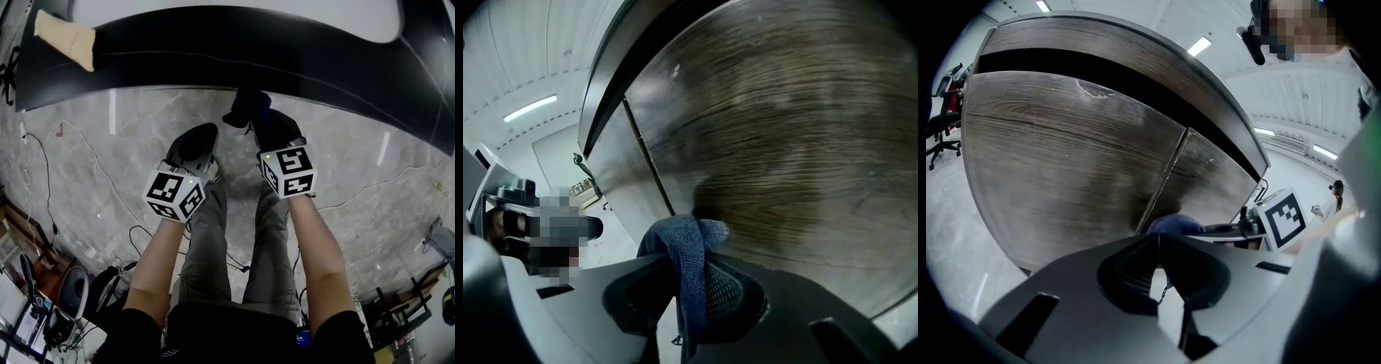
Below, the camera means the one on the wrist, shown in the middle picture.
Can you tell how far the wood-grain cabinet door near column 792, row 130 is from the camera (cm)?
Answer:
5.5cm.
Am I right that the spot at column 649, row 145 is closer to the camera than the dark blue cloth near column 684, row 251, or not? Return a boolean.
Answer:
False
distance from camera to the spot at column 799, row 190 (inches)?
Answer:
2.5in.
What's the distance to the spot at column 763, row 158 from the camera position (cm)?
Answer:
7.2cm.
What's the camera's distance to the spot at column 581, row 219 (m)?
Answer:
0.093m.
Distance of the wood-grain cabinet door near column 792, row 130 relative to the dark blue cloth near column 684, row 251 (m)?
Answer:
0.101m.
